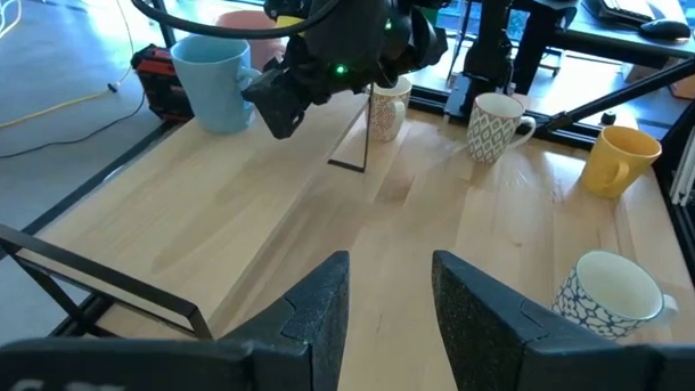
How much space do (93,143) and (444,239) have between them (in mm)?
2246

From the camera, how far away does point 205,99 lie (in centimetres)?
43.6

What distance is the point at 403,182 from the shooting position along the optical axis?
2.102 feet

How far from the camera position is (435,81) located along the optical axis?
882 millimetres

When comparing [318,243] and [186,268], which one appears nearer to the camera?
[186,268]

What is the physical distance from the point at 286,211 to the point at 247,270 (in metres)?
0.07

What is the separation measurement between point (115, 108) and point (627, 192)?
2.67 meters

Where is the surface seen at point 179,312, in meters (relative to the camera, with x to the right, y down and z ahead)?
(-0.120, 0.084, 0.263)

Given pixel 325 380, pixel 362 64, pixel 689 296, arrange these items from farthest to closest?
pixel 689 296, pixel 362 64, pixel 325 380

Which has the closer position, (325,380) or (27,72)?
(325,380)

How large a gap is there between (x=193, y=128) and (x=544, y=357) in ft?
1.63

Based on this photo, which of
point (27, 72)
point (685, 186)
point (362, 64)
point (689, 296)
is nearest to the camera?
point (362, 64)

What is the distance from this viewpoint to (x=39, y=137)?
2.12 meters

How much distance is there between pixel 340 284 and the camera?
8.2 centimetres

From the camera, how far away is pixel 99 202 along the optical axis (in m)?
0.38

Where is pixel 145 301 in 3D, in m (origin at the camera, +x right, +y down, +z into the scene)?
(-0.149, 0.078, 0.271)

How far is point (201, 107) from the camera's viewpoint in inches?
17.60

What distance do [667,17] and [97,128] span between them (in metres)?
2.67

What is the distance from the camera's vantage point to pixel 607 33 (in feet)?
3.32

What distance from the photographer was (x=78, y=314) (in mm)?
419

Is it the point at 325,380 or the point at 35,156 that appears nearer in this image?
the point at 325,380

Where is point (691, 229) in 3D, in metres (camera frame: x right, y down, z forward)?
(0.558, 0.055, 0.580)

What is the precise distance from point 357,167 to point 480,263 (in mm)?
269
